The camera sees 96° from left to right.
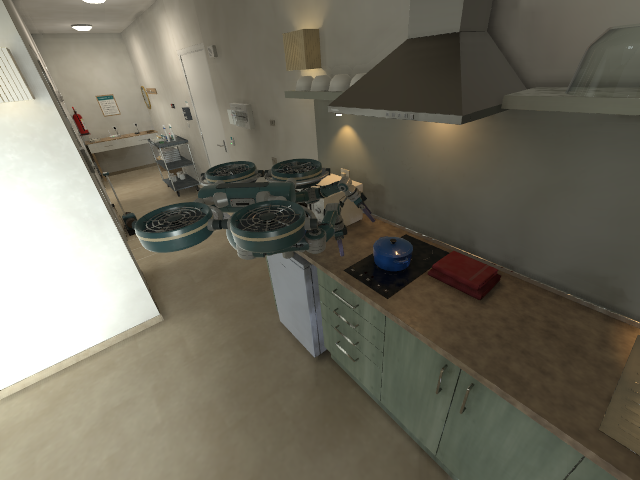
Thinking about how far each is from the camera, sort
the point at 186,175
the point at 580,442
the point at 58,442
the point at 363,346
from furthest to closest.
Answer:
the point at 186,175, the point at 58,442, the point at 363,346, the point at 580,442

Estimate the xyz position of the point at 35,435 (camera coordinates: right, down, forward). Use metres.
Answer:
(-1.745, 1.199, 1.766)

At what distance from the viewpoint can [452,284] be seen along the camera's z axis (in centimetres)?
129.9

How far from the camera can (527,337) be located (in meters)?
1.060

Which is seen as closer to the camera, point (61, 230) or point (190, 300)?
point (61, 230)

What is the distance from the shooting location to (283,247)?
0.847 m

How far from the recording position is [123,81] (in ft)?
19.986

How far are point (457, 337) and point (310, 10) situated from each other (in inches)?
76.90

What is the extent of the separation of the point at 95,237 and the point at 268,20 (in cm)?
196.2

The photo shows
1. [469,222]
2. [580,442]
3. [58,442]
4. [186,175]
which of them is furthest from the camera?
[186,175]

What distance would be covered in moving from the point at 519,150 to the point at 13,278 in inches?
112.44

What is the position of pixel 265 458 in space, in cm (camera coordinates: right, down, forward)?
(-29.8, 119.3, 157.3)

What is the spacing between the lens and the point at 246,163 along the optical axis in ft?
4.768

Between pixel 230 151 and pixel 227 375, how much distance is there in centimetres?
261.7

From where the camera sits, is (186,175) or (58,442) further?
(186,175)

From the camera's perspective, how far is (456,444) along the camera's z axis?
4.015 feet

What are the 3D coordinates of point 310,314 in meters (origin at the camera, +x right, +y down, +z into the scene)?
(-0.061, 0.475, 1.836)

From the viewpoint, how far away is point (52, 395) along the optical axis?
1.987 metres

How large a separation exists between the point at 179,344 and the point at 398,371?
176.1 centimetres

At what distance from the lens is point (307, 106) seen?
6.866 ft

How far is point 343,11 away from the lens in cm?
155.8

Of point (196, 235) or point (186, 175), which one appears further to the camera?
point (186, 175)

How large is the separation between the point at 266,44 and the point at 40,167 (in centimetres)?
170.8
